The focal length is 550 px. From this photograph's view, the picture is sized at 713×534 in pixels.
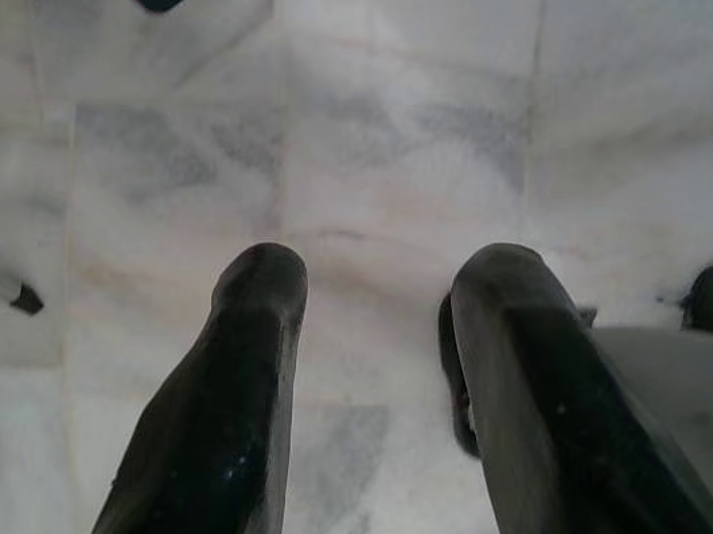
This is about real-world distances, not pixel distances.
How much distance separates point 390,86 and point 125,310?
15.73 inches

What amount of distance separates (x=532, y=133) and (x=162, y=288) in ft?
1.501

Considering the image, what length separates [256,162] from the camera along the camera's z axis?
621 millimetres

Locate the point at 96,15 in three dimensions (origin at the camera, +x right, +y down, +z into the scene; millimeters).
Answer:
(-305, -295, 626)

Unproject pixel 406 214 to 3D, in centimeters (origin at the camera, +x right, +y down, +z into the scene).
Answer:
(5.8, -6.0, 62.4)

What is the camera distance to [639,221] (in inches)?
23.95

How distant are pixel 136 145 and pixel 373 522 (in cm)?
51.6

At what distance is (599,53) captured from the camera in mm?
599

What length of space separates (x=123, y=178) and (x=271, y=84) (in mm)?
205

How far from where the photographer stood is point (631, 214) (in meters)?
0.609

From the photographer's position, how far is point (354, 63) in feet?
2.000

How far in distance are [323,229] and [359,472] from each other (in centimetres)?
28.3

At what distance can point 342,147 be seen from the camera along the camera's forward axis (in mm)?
616

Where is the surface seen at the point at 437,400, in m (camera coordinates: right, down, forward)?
(0.093, 0.151, 0.627)

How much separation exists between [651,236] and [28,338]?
2.381 ft

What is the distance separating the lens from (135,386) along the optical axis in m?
0.643

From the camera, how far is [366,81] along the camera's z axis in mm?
610

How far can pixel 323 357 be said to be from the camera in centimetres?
62.9
